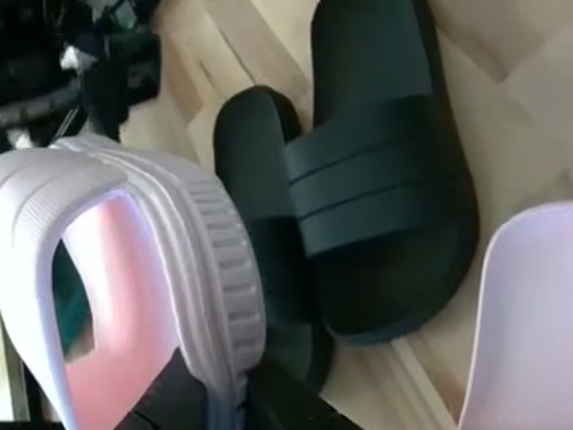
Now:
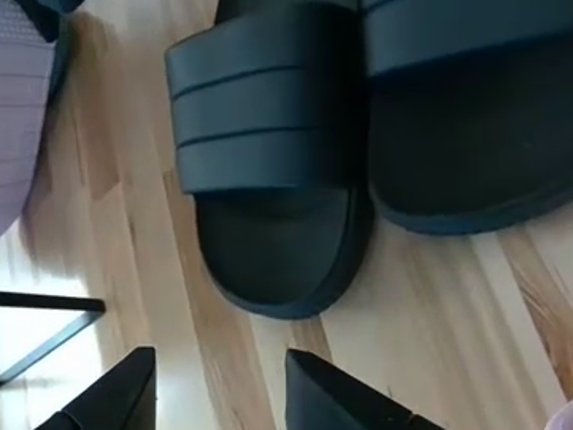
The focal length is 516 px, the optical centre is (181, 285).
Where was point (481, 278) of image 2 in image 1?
[403, 368]
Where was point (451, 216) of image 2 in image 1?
[370, 332]
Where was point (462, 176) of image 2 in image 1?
[372, 308]
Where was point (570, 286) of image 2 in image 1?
[451, 366]
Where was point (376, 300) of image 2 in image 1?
[345, 392]
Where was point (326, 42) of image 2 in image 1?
[280, 238]
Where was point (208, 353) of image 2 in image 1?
out of view
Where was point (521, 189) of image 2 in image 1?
[404, 312]
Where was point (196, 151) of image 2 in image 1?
hidden
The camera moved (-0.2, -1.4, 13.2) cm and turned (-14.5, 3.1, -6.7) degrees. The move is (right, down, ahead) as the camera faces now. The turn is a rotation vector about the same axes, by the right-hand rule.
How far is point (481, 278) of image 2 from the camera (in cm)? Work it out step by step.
Same point in image 1: (403, 368)
Lens distortion: small
With the camera's turn undone = (403, 368) rotated by (14.5, -3.1, 6.7) degrees = (365, 259)
Parallax in x = 365 - 481 = -116 px
Pixels from centre = 365 - 181 = 184 px
Depth = (focal length * move right - pixels from centre * move ahead) / parallax = (516 * (-0.2) - 184 * 13.2) / (-116) = (-103.2 - 2428.8) / (-116) = -2532 / (-116) = 21.8 cm
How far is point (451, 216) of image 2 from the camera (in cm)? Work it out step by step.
Same point in image 1: (370, 332)
Lens distortion: small
With the camera's turn undone = (370, 332) rotated by (14.5, -3.1, 6.7) degrees = (340, 221)
Parallax in x = 340 - 451 = -111 px
Pixels from centre = 340 - 181 = 159 px
Depth = (focal length * move right - pixels from centre * move ahead) / parallax = (516 * (-0.2) - 159 * 13.2) / (-111) = (-103.2 - 2098.8) / (-111) = -2202 / (-111) = 19.8 cm
